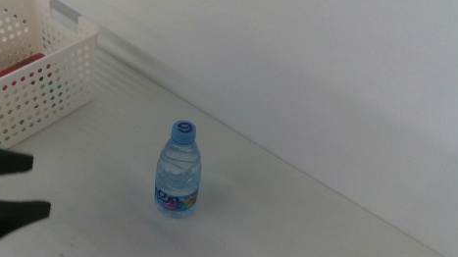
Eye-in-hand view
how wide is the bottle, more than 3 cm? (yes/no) Yes.
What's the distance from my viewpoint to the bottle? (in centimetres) Around 58.8 cm.
